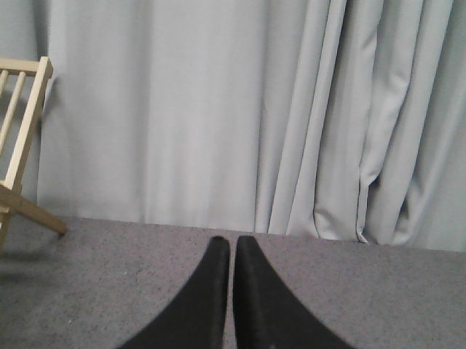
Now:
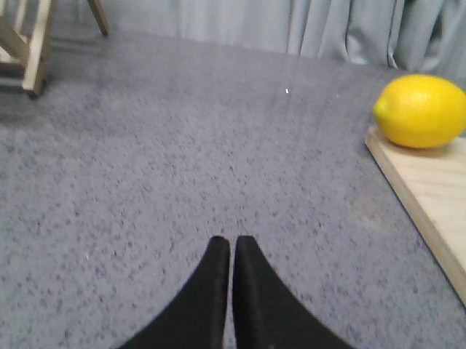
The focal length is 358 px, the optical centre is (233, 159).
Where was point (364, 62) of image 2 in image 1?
[334, 237]
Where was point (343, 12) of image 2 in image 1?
[308, 197]
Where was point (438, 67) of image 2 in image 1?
[408, 241]
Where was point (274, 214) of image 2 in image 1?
out of view
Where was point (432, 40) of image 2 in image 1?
[400, 218]
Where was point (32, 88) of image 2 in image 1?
out of view
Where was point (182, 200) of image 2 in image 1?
out of view
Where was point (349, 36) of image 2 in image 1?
[317, 214]
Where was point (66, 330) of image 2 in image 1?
out of view
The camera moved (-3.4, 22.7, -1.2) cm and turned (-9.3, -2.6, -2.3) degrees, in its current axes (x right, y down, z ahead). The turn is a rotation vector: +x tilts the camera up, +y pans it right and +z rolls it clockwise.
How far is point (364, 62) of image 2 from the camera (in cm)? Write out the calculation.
Same point in image 1: (334, 237)
Lens distortion: small
Corrected for the turn = (334, 237) rotated by (9.3, 2.6, 2.3) degrees = (347, 183)
Disparity in y = 183 − 62 = 121 px
Pixels from centre = 183 − 159 = 24 px
Depth = (focal length × move down − pixels from centre × move ahead) / disparity = (358 × 22.7 − 24 × (-1.2)) / 121 = (8126.6 − (-28.8)) / 121 = 8155.4 / 121 = 67.4 cm
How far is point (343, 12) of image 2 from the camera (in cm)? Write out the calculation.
Same point in image 1: (308, 197)
Lens distortion: small
Corrected for the turn = (308, 197) rotated by (9.3, 2.6, 2.3) degrees = (324, 142)
Disparity in y = 142 − 12 = 130 px
Pixels from centre = 142 − 159 = -17 px
Depth = (focal length × move down − pixels from centre × move ahead) / disparity = (358 × 22.7 − (-17) × (-1.2)) / 130 = (8126.6 − 20.4) / 130 = 8106.2 / 130 = 62.4 cm
